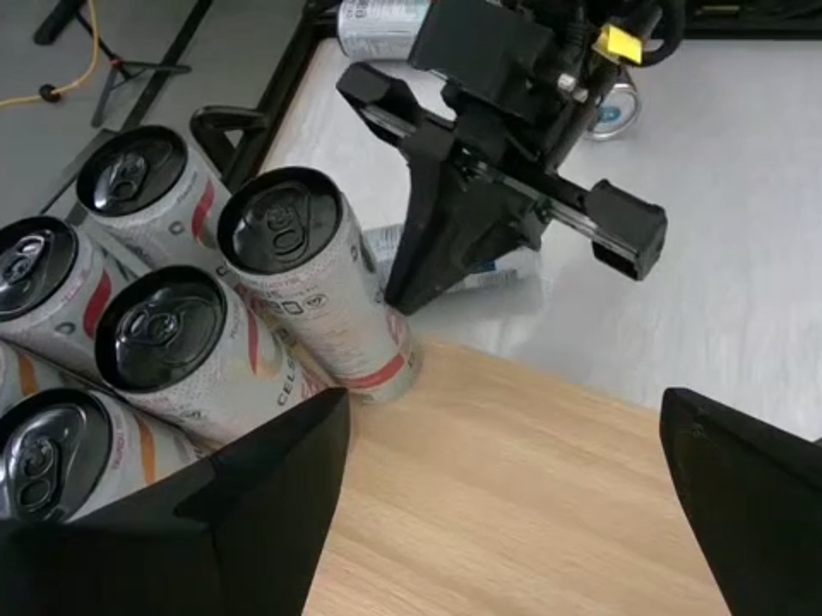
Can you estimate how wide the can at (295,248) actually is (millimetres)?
50 millimeters
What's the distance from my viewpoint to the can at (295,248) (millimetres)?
219 millimeters
